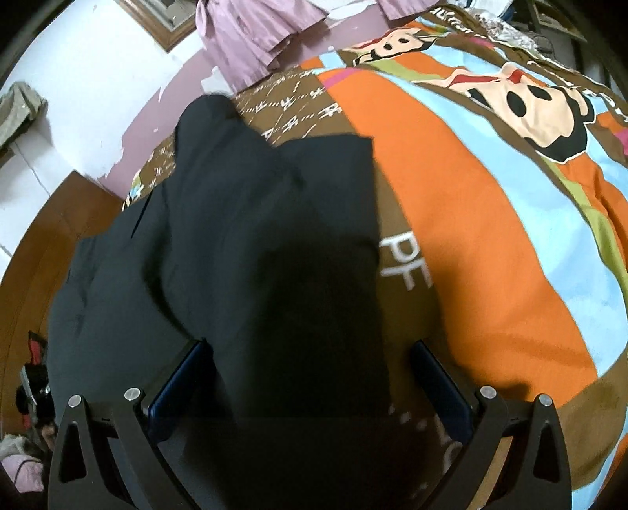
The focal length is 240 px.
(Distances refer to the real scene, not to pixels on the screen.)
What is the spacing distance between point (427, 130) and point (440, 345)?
0.536 feet

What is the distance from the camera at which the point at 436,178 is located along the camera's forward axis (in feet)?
0.442

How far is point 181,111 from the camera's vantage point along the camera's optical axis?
0.816m

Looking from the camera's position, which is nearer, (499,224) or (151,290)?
(499,224)

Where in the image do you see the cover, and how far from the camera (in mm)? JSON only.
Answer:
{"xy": [490, 234], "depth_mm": 109}

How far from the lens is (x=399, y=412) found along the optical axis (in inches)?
3.61

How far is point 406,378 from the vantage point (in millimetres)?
98

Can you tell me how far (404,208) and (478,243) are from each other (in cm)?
4.9

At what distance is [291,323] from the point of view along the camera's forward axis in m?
0.102

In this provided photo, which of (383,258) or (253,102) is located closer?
(383,258)

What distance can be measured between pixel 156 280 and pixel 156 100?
3.838 ft

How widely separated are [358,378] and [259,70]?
3.436 ft

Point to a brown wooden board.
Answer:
[51,243]

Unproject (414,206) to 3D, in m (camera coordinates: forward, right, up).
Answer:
(0.132, 0.063, 0.040)

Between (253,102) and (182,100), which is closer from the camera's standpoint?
(253,102)

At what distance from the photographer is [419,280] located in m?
0.114

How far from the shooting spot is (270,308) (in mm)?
104

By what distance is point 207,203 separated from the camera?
0.132m

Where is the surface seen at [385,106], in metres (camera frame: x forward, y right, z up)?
(0.185, 0.073, 0.161)
